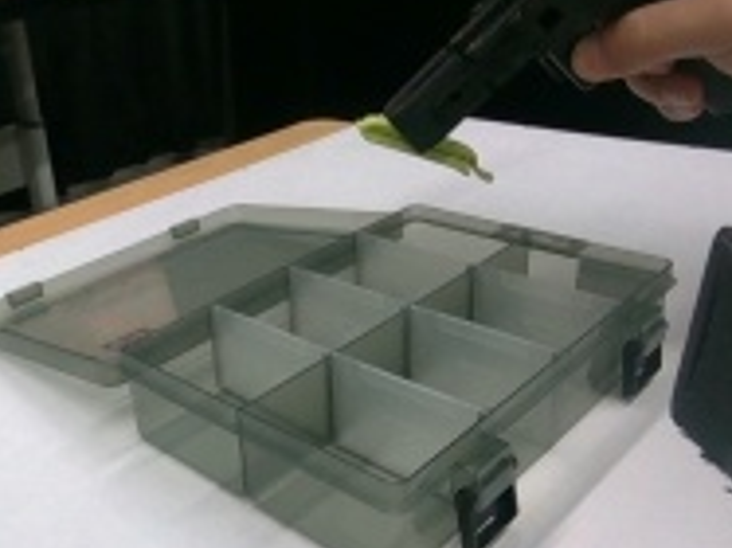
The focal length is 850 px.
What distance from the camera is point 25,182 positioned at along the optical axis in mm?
1659

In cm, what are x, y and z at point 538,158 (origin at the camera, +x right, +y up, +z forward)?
(12.8, 8.8, 69.0)

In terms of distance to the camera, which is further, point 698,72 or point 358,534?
point 698,72

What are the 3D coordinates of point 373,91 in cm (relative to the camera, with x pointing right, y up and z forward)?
(0.7, 26.7, 127.7)

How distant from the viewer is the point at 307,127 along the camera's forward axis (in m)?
0.840

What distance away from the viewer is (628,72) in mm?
365

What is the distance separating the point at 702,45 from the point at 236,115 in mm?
1406

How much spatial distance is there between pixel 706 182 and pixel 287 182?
285 millimetres

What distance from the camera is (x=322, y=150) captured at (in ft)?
2.366

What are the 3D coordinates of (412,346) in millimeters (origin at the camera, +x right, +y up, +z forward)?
(17, -29, 350)

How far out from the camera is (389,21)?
1.215m

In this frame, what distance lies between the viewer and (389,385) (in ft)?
0.970

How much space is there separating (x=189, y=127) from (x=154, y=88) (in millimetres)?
168

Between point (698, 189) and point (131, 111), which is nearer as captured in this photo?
point (698, 189)

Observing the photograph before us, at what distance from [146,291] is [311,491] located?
20.2 cm

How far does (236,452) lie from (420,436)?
2.47 inches

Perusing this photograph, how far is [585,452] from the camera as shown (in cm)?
33.0

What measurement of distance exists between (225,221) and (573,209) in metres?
0.222

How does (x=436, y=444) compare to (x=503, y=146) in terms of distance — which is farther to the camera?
(x=503, y=146)

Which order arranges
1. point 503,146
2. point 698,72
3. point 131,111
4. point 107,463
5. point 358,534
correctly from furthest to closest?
point 131,111 → point 503,146 → point 698,72 → point 107,463 → point 358,534

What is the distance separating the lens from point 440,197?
60.3cm

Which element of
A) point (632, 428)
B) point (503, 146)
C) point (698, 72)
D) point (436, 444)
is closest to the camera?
point (436, 444)

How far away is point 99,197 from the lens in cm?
64.5
